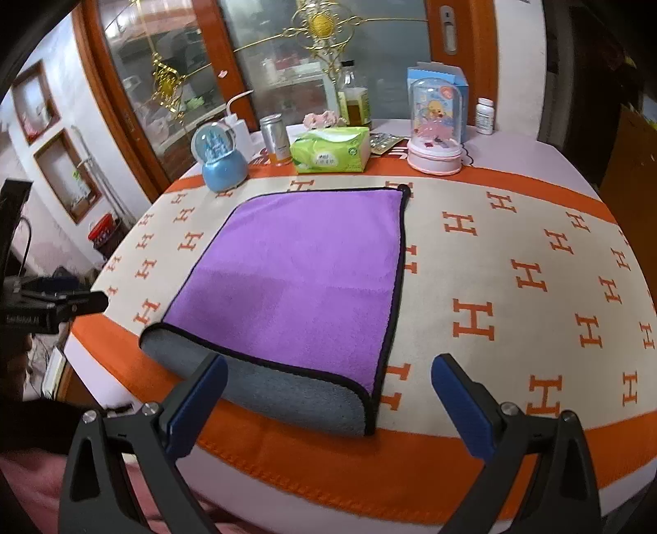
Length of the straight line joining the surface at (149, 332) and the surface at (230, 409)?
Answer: approximately 15.3 centimeters
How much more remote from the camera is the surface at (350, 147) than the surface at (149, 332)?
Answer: approximately 12.0 centimeters
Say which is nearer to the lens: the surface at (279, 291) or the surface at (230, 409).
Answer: the surface at (230, 409)
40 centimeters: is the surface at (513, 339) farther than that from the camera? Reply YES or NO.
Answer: NO
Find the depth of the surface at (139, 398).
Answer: approximately 22.5 centimeters
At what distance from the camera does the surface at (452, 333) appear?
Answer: approximately 22.1 centimeters
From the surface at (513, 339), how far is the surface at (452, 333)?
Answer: approximately 7.0 centimeters
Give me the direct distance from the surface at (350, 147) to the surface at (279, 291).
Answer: approximately 27.0 centimeters
